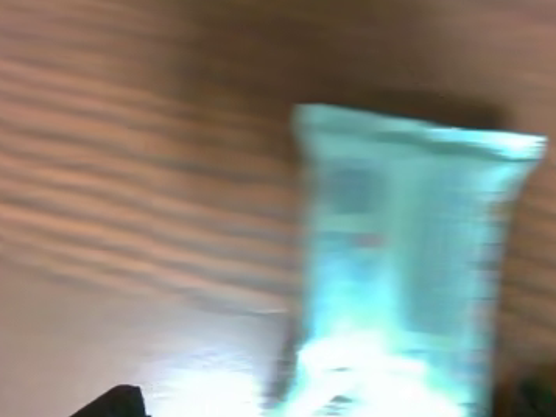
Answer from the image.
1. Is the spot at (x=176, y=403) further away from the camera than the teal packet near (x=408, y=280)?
yes
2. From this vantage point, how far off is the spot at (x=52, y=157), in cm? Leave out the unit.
20.6
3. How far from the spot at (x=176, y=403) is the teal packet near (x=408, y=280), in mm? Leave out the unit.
111
